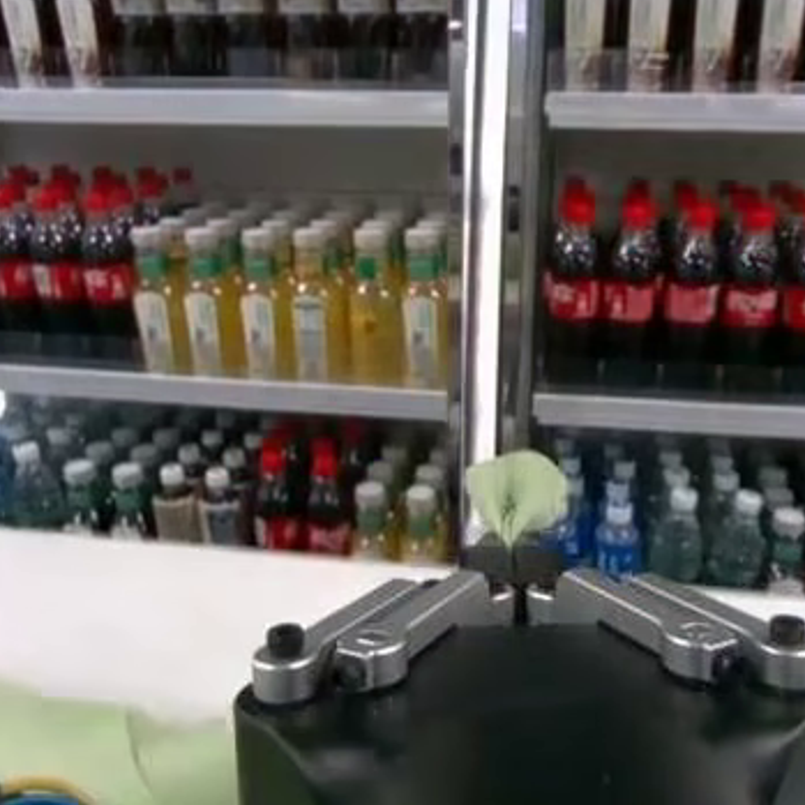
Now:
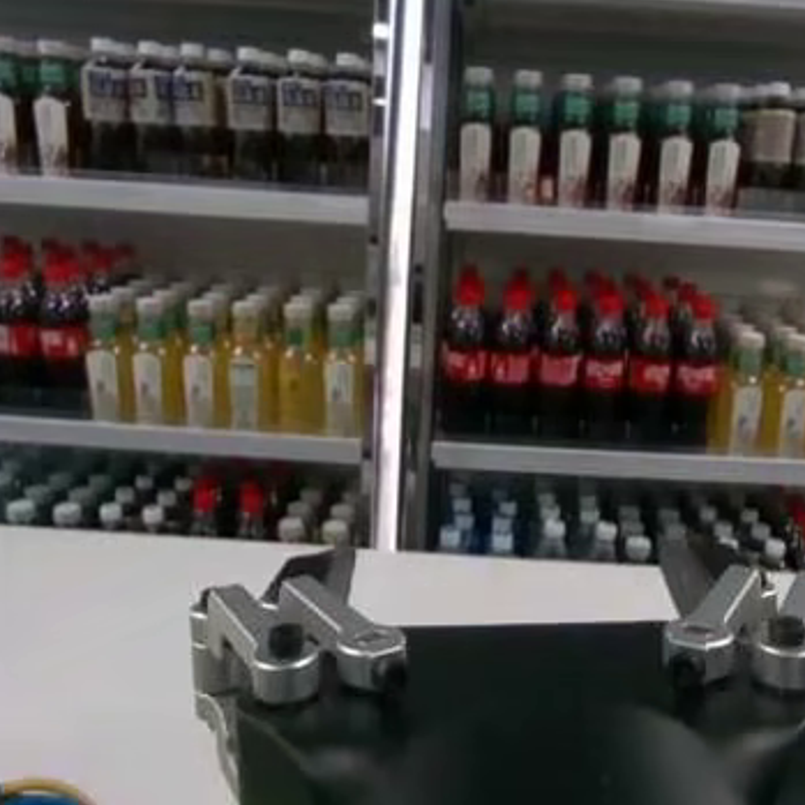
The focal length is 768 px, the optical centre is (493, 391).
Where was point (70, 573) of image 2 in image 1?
[29, 607]
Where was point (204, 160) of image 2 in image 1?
[254, 56]
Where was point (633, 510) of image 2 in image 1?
[777, 473]
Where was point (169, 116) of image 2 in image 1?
[210, 3]
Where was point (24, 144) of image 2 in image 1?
[50, 49]
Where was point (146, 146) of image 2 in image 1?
[187, 43]
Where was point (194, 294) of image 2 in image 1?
[254, 222]
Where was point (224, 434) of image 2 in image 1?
[290, 387]
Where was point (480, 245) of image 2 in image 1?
[591, 148]
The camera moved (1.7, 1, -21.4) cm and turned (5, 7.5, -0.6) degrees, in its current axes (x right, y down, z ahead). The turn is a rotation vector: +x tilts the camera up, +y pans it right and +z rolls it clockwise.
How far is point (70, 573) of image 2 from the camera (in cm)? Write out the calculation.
In image 1: (29, 607)
Lens distortion: small
Corrected for the turn = (29, 607) rotated by (-5, -7.5, 0.6) degrees = (-142, 701)
Disparity in x = -142 − 70 = -212 px
Pixels from centre = -142 − 493 = -635 px
Depth = (focal length × move right − pixels from centre × move ahead) / disparity = (768 × 1.7 − (-635) × (-21.4)) / (-212) = (1305.6 − 13589) / (-212) = -12283.4 / (-212) = 57.9 cm
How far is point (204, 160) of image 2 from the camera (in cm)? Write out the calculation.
In image 1: (254, 56)
Lens distortion: small
Corrected for the turn = (254, 56) rotated by (-5, -7.5, 0.6) degrees = (152, 116)
Disparity in x = 152 − 204 = -52 px
Pixels from centre = 152 − 493 = -341 px
Depth = (focal length × move right − pixels from centre × move ahead) / disparity = (768 × 1.7 − (-341) × (-21.4)) / (-52) = (1305.6 − 7297.4) / (-52) = -5991.8 / (-52) = 115.2 cm
